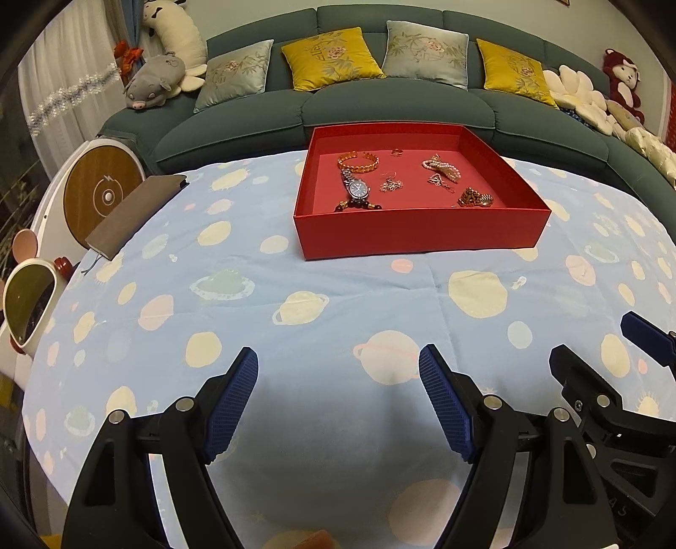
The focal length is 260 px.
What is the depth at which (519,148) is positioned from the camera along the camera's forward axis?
717 mm

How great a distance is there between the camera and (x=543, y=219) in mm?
187

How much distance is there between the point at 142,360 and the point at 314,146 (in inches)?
13.27

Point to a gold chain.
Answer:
[476, 199]

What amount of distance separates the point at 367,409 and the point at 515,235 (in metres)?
0.203

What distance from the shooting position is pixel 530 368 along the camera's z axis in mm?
147

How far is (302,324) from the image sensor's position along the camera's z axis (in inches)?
7.65

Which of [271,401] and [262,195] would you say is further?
[262,195]

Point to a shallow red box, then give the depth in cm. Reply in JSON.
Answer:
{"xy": [423, 235], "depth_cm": 21.1}

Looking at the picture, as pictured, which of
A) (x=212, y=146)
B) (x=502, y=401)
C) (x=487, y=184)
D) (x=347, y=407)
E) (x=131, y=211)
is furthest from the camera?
(x=212, y=146)

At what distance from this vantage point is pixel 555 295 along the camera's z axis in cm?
18.0

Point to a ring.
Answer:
(396,152)

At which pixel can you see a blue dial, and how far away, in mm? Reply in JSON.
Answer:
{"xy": [358, 188], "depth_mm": 282}

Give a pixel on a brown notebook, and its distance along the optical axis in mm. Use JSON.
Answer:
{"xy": [135, 216], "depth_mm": 331}

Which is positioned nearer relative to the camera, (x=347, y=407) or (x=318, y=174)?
(x=347, y=407)

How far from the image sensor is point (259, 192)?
328 millimetres

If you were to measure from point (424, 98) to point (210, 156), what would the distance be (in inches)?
33.09

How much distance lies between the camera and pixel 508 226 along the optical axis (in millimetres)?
198

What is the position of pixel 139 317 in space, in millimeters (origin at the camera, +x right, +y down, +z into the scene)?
(-208, 35, 212)

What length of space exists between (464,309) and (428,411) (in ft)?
0.277

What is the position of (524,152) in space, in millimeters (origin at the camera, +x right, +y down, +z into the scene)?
(718, -511, 735)

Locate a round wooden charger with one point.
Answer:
[102,190]

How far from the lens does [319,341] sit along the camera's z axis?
184 millimetres
